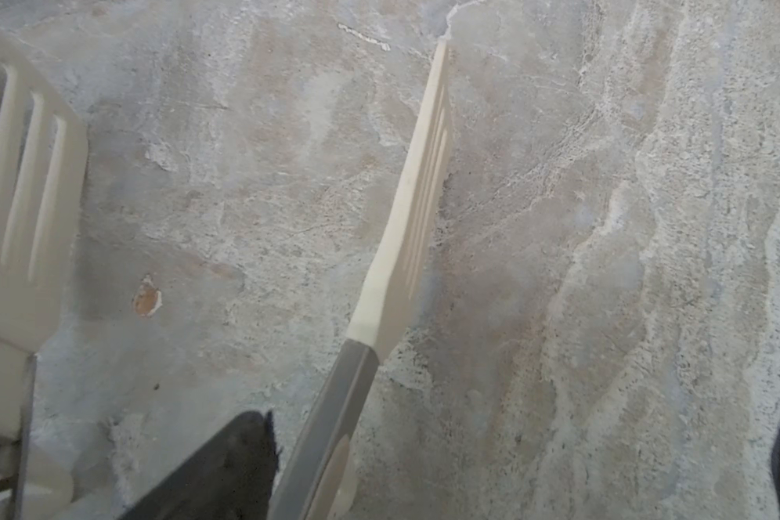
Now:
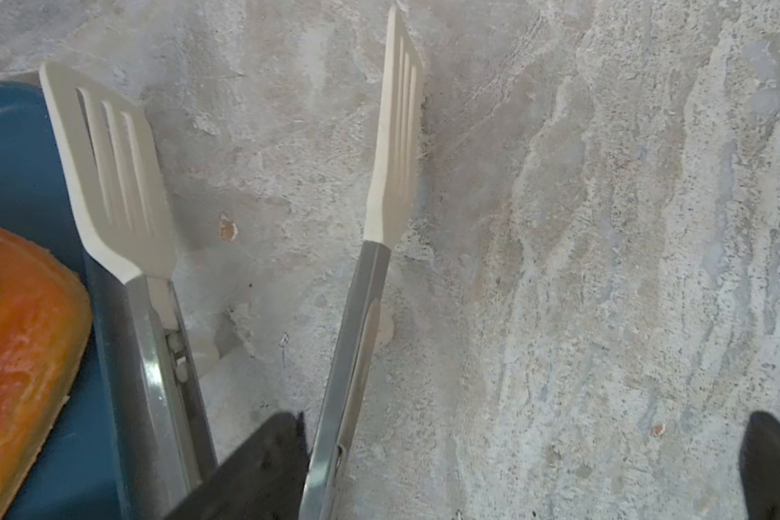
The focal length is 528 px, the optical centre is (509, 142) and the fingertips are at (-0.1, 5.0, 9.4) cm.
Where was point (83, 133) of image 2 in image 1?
out of view
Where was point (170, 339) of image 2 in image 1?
out of view
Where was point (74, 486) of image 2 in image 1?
out of view
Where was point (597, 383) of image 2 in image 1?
out of view
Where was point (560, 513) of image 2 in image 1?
out of view
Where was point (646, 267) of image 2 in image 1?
[726, 451]
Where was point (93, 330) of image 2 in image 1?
out of view
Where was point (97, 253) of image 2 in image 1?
out of view
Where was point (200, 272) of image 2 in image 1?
[89, 354]
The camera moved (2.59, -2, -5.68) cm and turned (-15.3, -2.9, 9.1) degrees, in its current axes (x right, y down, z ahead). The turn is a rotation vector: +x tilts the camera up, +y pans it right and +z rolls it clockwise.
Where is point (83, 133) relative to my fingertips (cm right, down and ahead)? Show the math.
Match in image 1: out of view, so can't triangulate
Depth by eye: about 20.5 cm
Right of the camera = (x - centre x) * depth / focal length = (83 - 509) * 20.5 / 528 = -16.5 cm
Down from the camera = (y - centre y) * depth / focal length = (133 - 142) * 20.5 / 528 = -0.3 cm
From the fingertips = (right, down, depth) - fingertips = (-16.5, -0.3, 20.5) - (-0.1, 5.0, 9.4) = (-16.4, -5.3, 11.1) cm
If I closed now, would that point be between the fingertips? no
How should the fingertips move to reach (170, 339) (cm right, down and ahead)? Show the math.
Match in image 1: out of view, so can't triangulate
Depth by eye: about 19.9 cm
Right of the camera: about -12.7 cm
Down from the camera: about 6.9 cm
From the fingertips = (right, down, depth) - fingertips = (-12.7, 6.9, 19.9) - (-0.1, 5.0, 9.4) = (-12.6, 1.9, 10.5) cm
If I closed now, would that point be between the fingertips? no
